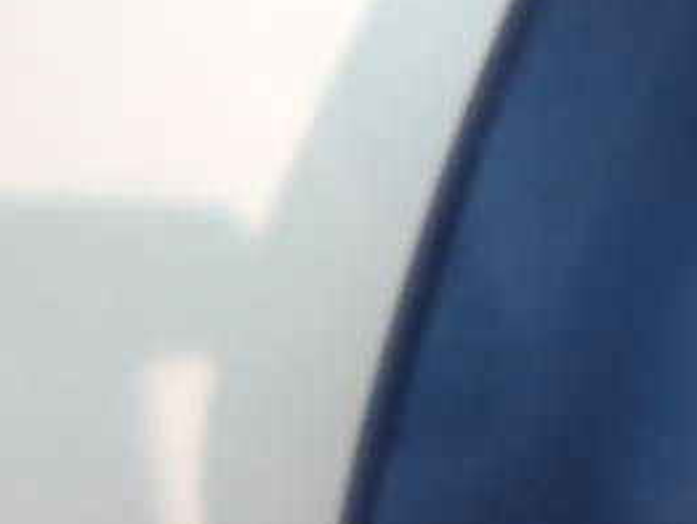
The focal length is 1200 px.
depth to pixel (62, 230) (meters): 0.215
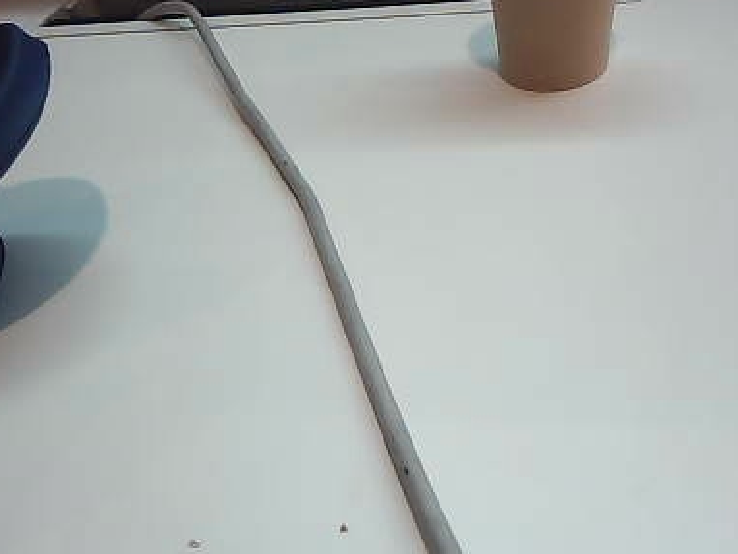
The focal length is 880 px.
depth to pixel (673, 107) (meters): 0.404
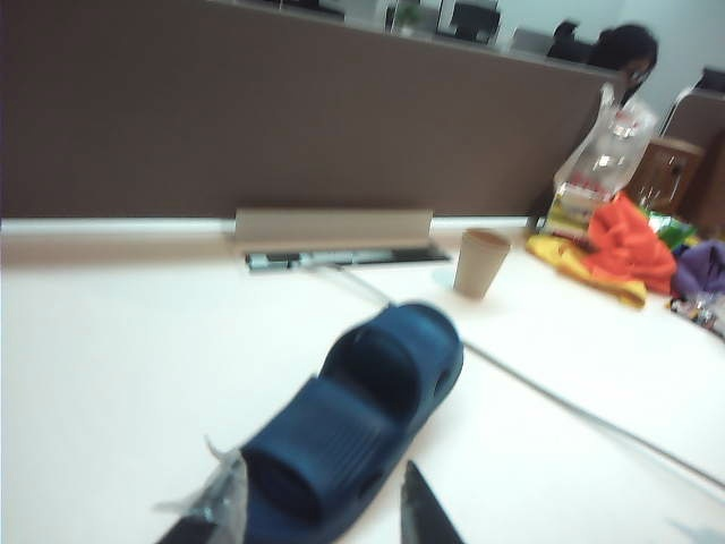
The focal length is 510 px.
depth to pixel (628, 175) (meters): 1.050
